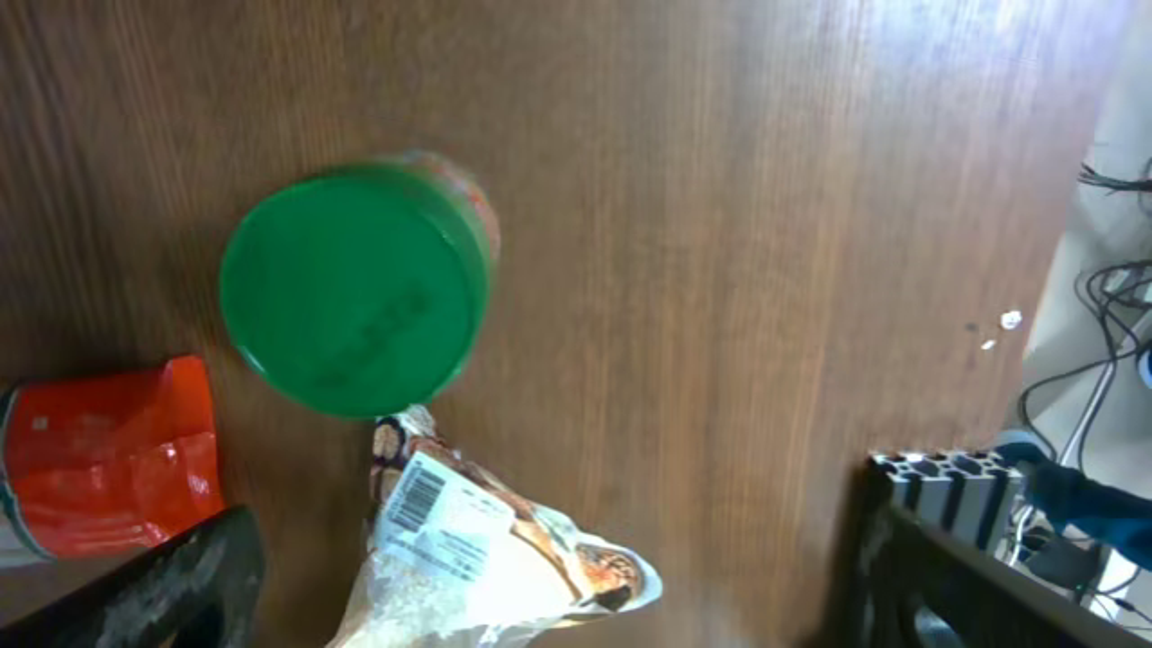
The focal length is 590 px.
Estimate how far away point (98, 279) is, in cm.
23.0
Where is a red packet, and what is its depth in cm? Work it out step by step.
Pixel: (108, 458)
Endpoints: (93, 379), (124, 551)
Span in pixels = sqrt((124 - 93)**2 + (551 - 379)**2) = 175 px
Actual span ~ 7.1 cm
Distance from the camera = focal length * actual span / span in pixels = 590 * 7.1 / 175 = 23.9 cm
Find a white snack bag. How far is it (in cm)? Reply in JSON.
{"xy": [479, 558], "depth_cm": 23.2}
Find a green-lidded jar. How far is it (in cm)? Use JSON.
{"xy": [353, 287], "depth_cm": 15.0}
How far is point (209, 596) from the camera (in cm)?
7.8
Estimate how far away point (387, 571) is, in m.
0.235
